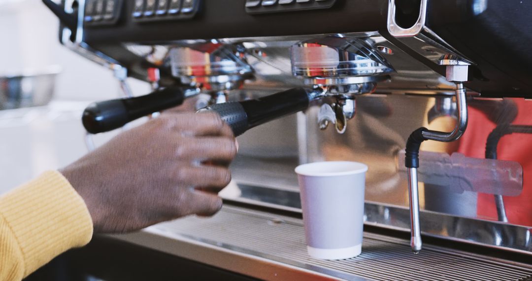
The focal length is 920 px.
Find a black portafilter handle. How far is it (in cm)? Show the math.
Pixel: (129, 109)
Opposite edges: (82, 122), (187, 88)
Span in the image = √((187 − 82)² + (122 − 88)²) = 110 px
Actual span ≈ 12.1 cm
Distance = focal length × actual span / span in the image = 920 × 12.1 / 110 = 101.2 cm
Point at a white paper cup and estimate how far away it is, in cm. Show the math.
Pixel: (332, 208)
Opposite edges: (330, 162), (336, 259)
Span in the image = √((336 − 330)² + (259 − 162)²) = 97 px
Actual span ≈ 9.6 cm
Distance = focal length × actual span / span in the image = 920 × 9.6 / 97 = 91.1 cm
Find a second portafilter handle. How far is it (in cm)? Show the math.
Pixel: (264, 108)
Opposite edges: (201, 110), (321, 93)
Span in the image = √((321 − 201)² + (110 − 93)²) = 121 px
Actual span ≈ 11.6 cm
Distance = focal length × actual span / span in the image = 920 × 11.6 / 121 = 88.2 cm
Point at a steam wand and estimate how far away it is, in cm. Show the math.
Pixel: (427, 134)
Opposite edges: (413, 251), (460, 60)
Span in the image = √((460 − 413)² + (251 − 60)²) = 197 px
Actual span ≈ 18.3 cm
Distance = focal length × actual span / span in the image = 920 × 18.3 / 197 = 85.5 cm
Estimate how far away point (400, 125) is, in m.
0.985
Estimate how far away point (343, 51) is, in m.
0.871
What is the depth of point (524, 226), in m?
0.894
